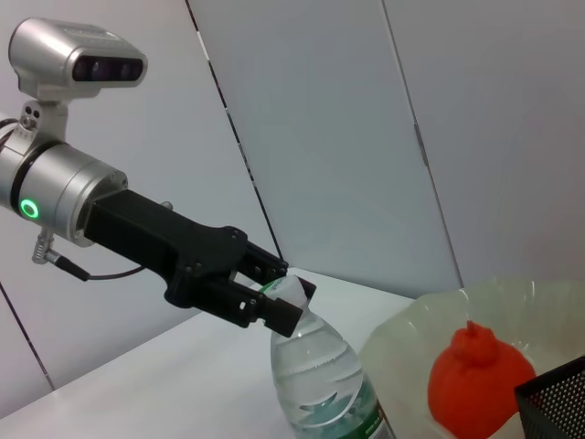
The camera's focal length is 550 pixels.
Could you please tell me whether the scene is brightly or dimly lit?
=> Fairly brightly lit
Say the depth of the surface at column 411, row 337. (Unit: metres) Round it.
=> About 0.52 m from the camera.
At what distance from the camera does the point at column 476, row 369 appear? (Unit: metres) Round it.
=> That's 0.41 m.
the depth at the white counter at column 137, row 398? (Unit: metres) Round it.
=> 0.69 m, roughly.
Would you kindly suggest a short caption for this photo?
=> Robot arm gripping a bottle beside a plate
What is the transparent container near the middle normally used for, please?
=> Holding drinks such as water
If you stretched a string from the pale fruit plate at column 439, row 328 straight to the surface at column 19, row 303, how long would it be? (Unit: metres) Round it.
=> About 0.60 m.
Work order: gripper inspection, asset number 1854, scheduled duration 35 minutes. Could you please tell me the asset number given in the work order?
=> The asset number is 1854.
